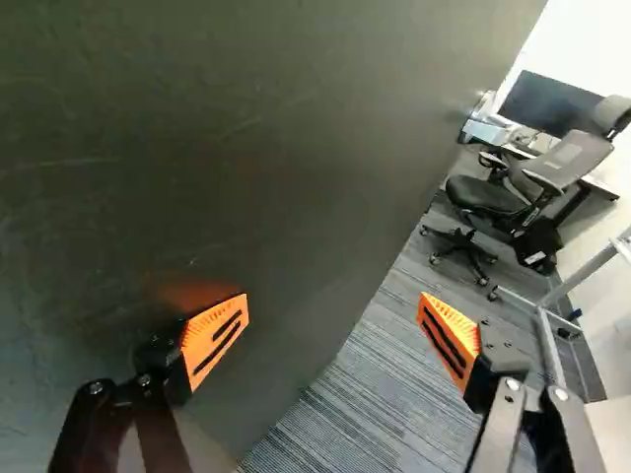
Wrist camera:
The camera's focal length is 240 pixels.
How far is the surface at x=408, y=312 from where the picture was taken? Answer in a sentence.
It's 1.321 m away.
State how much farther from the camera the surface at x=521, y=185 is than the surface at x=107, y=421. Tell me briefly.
By about 1.417 m.
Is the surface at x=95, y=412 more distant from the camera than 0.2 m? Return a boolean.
False
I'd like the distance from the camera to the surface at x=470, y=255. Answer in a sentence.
Its depth is about 1.786 m.
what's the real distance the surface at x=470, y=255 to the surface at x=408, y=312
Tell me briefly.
Roughly 0.856 m in a straight line.
